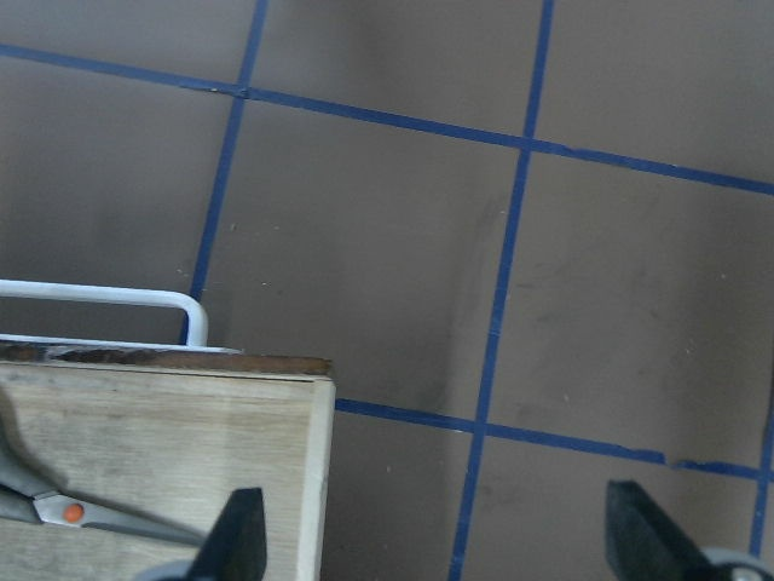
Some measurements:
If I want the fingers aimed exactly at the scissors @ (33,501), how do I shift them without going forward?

That's 8.5 in left and 3.1 in down.

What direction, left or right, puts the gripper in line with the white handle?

Hmm, left.

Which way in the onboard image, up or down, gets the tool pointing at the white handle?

Camera frame says up.

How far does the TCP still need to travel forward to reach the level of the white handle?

I'd say 5.9 in.

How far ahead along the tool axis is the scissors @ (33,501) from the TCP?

Looks like 5.9 in.

